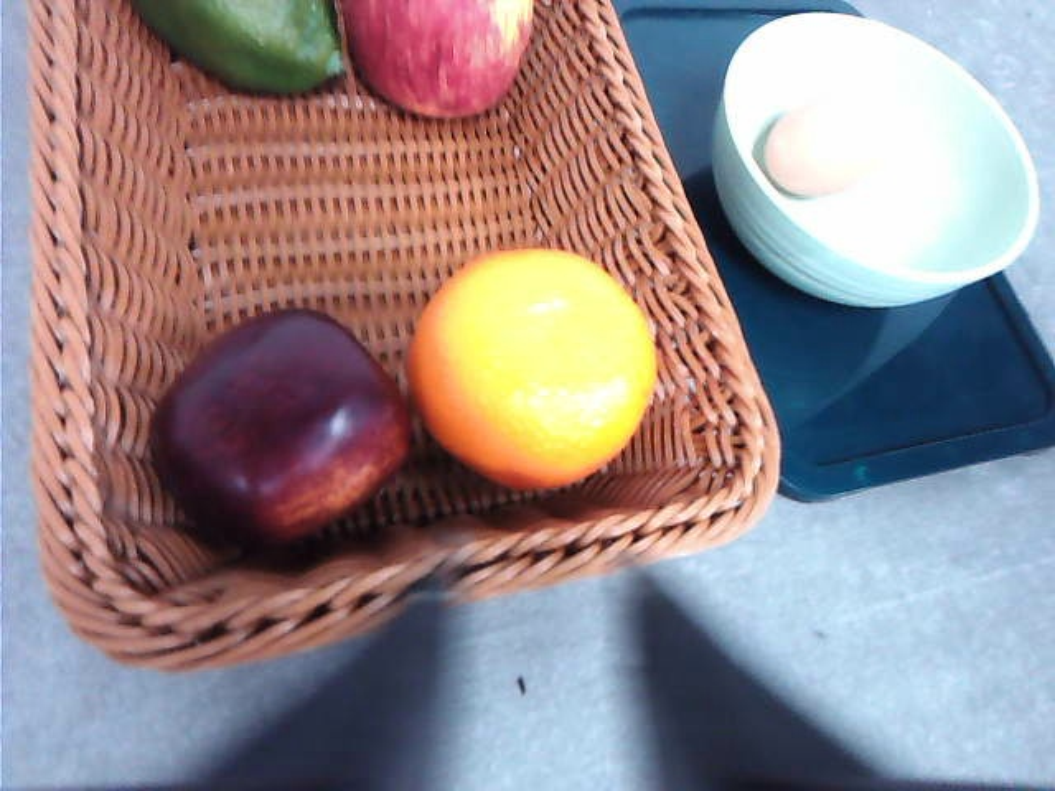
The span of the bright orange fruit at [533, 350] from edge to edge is 7 centimetres.
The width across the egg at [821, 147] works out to 6 centimetres.
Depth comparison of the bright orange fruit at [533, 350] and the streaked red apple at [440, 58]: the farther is the streaked red apple.
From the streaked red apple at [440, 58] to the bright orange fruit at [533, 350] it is 13 centimetres.
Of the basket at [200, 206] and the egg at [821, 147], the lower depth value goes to the basket.
